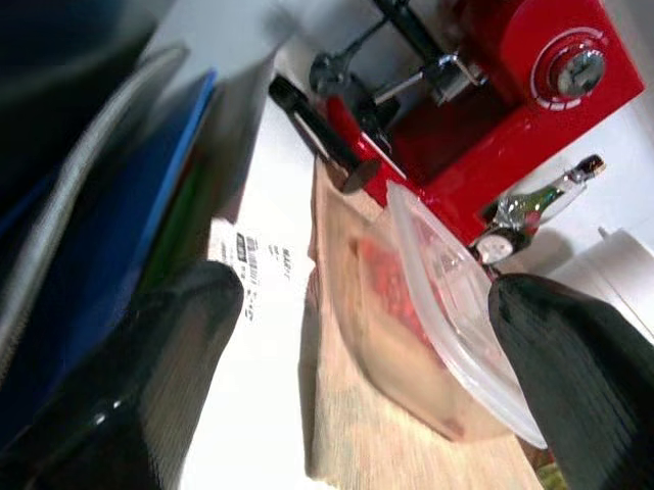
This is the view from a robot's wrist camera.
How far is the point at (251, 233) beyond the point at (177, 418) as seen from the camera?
Seen from the camera, the point at (251, 233) lies further off than the point at (177, 418) by about 6.7 in.

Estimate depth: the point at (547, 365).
The photo places the point at (547, 365) at a depth of 3.1 in.

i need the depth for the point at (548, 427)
The depth at the point at (548, 427) is 3.2 in.

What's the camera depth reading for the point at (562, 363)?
The depth at the point at (562, 363) is 2.9 in.

